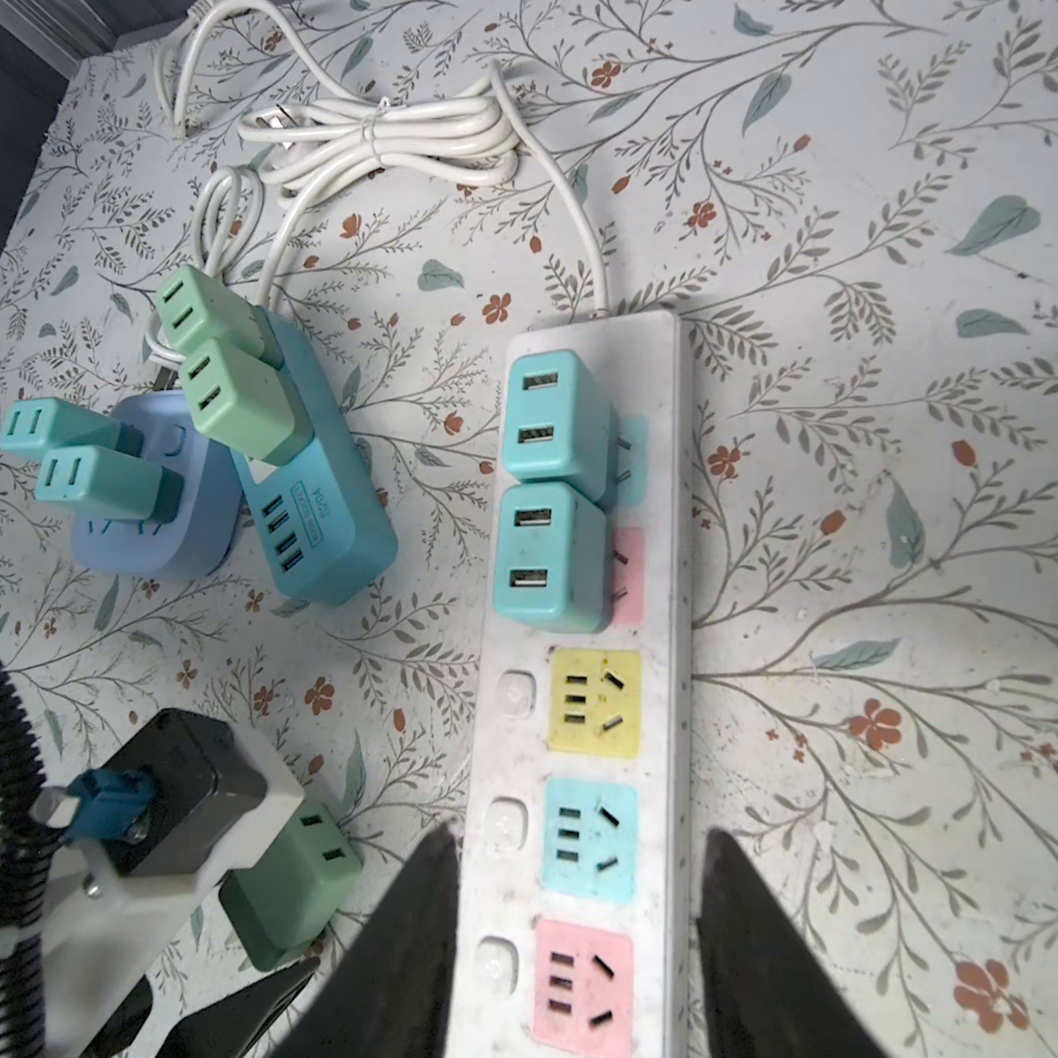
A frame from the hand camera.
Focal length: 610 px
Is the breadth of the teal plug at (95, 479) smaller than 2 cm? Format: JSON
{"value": false}

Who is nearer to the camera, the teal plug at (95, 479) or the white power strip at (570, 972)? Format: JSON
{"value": "white power strip"}

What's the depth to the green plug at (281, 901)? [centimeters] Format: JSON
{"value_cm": 24.8}

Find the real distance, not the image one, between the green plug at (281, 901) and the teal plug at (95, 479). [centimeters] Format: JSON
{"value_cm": 19.4}

